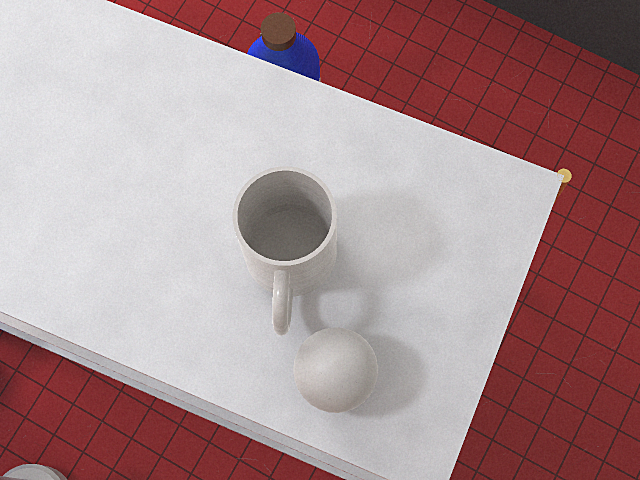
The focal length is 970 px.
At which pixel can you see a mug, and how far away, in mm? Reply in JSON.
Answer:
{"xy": [286, 231], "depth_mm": 706}

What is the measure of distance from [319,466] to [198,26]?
49.4 cm

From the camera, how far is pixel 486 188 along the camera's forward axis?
717mm

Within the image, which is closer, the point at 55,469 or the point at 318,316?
the point at 318,316

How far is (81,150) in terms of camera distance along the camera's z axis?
730mm

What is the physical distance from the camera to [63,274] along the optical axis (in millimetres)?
704

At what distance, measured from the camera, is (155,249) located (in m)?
0.71

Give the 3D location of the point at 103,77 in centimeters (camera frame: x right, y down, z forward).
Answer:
(-16.6, -12.5, 74.6)

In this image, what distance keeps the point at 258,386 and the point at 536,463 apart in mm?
381

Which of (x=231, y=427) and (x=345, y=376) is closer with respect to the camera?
(x=345, y=376)

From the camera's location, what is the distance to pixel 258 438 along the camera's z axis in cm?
93.9

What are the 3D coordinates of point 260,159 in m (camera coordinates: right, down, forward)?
(-0.044, -0.060, 0.726)

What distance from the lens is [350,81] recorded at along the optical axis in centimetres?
105.6

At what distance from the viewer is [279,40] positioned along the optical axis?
0.83m

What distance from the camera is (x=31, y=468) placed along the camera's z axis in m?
0.91

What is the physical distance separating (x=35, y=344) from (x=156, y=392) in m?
0.14

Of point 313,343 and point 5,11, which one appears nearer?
point 313,343

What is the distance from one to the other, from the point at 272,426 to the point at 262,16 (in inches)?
21.91
